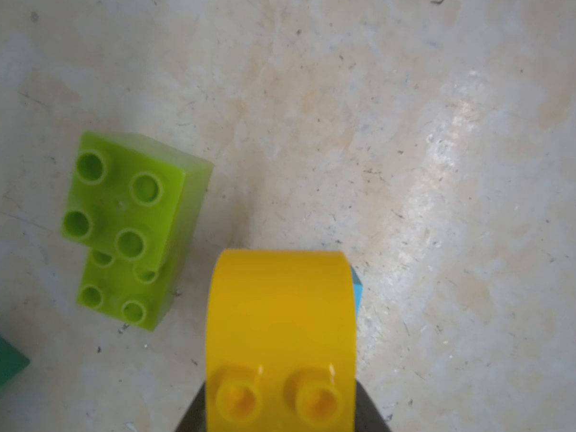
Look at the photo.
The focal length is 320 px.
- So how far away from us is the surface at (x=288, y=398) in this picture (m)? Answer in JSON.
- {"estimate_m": 0.065}
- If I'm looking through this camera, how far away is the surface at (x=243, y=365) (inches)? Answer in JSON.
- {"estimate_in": 2.6}
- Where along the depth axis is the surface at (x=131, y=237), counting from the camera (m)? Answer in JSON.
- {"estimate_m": 0.094}
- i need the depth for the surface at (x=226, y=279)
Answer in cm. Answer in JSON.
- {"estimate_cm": 6.9}
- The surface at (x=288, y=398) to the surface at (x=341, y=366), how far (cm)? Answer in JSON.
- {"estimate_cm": 1.2}
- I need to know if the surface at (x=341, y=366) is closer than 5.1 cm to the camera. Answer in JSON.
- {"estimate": false}
